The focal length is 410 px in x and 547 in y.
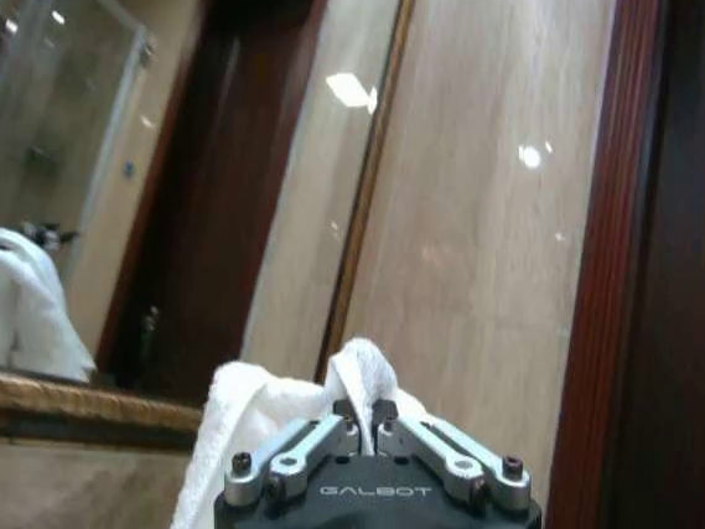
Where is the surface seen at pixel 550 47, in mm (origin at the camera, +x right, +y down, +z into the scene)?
(358, -294, 742)

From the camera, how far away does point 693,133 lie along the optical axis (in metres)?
0.67

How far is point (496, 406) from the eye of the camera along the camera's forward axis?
63.3cm

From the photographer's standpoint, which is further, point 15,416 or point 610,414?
point 610,414

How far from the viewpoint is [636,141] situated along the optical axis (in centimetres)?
61.3

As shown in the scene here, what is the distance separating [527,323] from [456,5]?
546 millimetres

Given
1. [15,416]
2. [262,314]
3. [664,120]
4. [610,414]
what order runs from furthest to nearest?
[262,314], [664,120], [610,414], [15,416]

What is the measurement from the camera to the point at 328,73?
37.98 inches

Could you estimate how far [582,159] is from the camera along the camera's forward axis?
0.67 meters

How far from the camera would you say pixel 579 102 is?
69.2cm

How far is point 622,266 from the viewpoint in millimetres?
584

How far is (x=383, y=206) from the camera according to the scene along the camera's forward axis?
2.770ft

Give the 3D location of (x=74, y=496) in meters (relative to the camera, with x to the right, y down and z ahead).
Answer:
(-0.256, 0.160, 0.359)

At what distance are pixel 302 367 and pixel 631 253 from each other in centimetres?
55.9

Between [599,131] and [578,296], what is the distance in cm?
20.3

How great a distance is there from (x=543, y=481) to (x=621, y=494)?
0.12 metres

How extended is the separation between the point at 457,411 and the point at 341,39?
69.0cm

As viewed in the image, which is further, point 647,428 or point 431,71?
point 431,71

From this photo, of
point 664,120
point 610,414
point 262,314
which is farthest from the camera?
point 262,314

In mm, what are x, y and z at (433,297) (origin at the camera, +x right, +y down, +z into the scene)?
(147, 46, 743)

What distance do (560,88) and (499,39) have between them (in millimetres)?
155

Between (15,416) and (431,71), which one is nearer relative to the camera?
(15,416)

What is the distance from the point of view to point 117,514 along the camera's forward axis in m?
0.39
